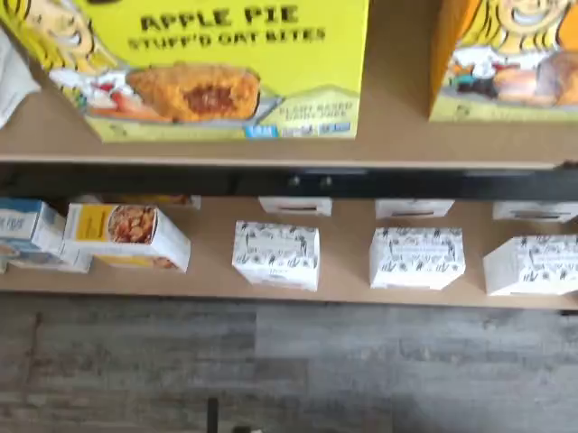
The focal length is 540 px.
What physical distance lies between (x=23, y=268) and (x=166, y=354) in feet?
1.000

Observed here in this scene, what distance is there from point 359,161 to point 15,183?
0.790ft

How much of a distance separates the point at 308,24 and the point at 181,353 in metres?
0.888

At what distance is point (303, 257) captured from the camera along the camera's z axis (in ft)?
2.583

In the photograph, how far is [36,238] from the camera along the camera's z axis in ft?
2.691

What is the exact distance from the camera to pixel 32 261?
0.929m

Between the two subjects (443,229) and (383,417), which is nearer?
(443,229)

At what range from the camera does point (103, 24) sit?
22.9 cm

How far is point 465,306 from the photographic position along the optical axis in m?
0.949

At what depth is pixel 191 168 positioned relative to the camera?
0.342m

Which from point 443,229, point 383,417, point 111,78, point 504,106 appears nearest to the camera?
point 111,78

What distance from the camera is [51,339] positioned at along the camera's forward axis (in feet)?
3.452

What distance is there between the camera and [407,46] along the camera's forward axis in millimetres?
337

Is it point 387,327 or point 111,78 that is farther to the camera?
point 387,327

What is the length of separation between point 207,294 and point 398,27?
721 millimetres

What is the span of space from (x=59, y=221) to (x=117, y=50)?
70.0 cm

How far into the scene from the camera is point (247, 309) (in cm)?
104.0

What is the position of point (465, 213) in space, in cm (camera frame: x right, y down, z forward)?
(30.4, -2.3, 98.3)

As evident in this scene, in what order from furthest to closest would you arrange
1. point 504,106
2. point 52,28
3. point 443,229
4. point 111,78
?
point 443,229 > point 504,106 > point 111,78 > point 52,28

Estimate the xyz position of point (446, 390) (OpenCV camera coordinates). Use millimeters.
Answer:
(266, 291, 972)

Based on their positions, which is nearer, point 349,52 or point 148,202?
point 349,52

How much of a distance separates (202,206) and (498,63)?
2.668 feet

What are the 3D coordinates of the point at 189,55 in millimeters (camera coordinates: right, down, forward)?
(-49, -78, 248)
